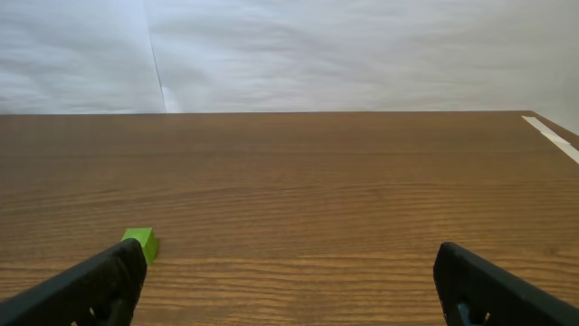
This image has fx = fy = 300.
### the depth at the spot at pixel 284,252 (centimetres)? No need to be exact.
32 centimetres

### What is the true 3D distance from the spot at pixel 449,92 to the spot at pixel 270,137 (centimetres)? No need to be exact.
39 centimetres

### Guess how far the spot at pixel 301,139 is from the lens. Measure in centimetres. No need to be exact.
53 centimetres

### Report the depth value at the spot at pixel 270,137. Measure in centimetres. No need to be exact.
54 centimetres

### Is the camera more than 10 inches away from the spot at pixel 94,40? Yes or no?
yes

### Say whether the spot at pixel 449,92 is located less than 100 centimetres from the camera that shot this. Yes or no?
yes

